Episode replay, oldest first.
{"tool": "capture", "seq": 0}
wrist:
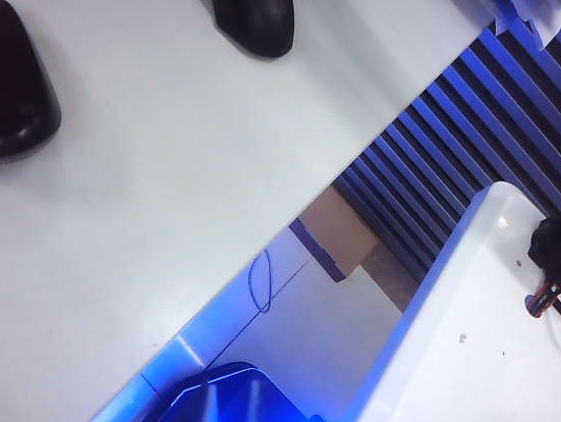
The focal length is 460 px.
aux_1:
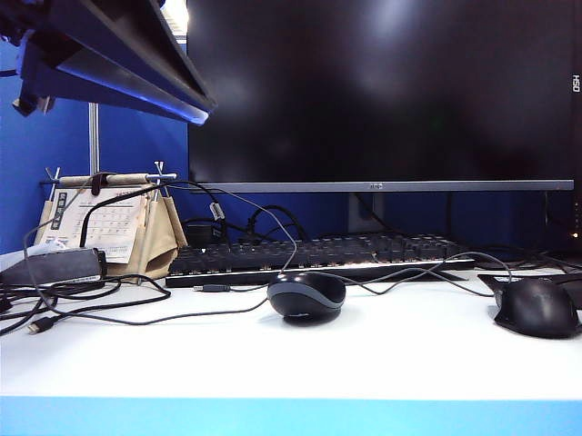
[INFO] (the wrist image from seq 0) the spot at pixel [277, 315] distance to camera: 1122 millimetres
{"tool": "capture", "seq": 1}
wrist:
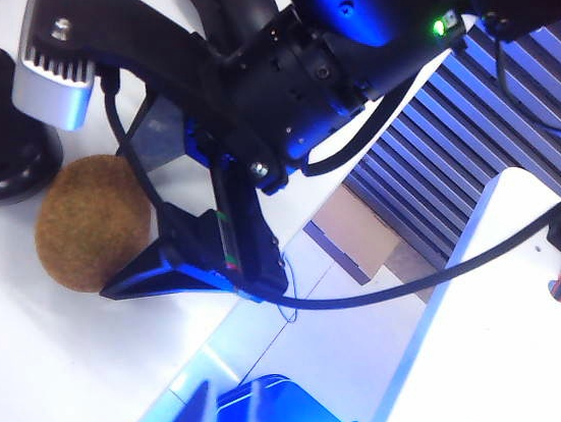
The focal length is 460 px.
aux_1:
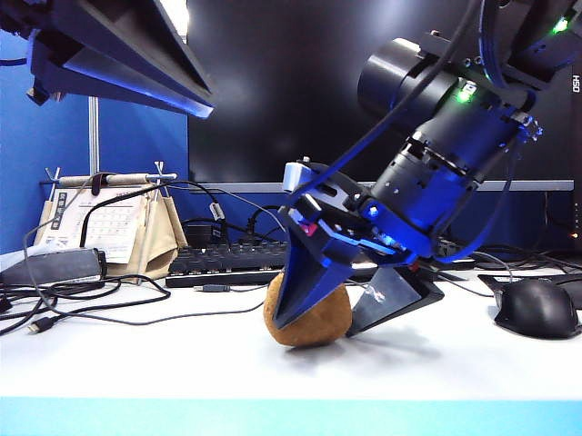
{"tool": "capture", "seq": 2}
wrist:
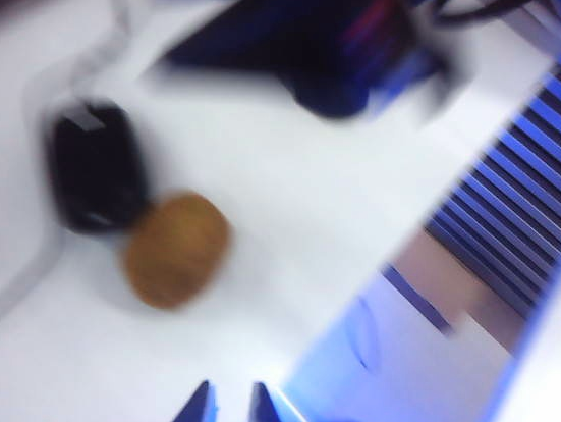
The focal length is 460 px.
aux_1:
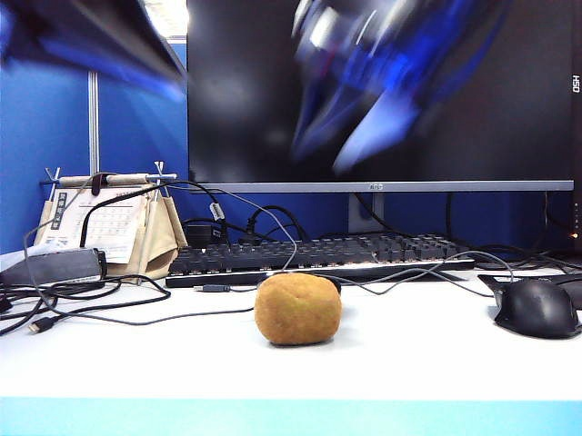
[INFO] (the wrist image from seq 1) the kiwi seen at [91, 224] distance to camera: 216 millimetres
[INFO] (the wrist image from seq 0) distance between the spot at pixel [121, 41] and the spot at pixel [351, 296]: 1032 millimetres
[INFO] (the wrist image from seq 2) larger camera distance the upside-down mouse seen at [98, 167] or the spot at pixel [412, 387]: the spot at pixel [412, 387]
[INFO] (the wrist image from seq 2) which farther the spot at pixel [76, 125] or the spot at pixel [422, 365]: the spot at pixel [422, 365]
